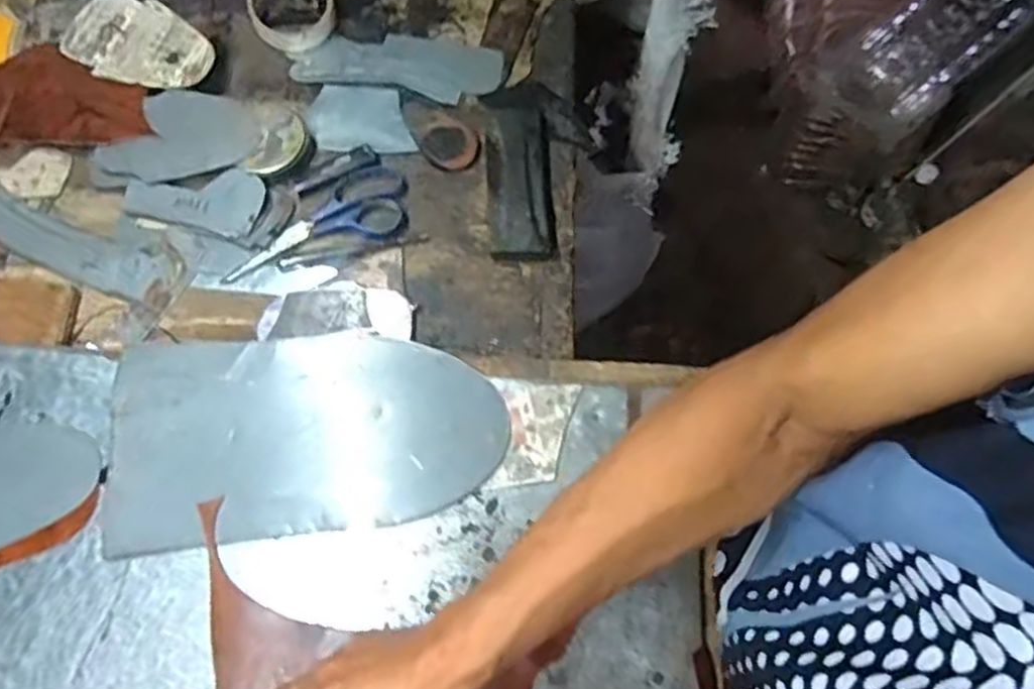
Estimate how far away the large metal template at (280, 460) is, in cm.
56.6
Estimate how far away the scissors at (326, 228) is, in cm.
65.2
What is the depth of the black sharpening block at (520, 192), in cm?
66.3
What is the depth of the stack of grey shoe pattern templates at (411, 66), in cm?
74.5
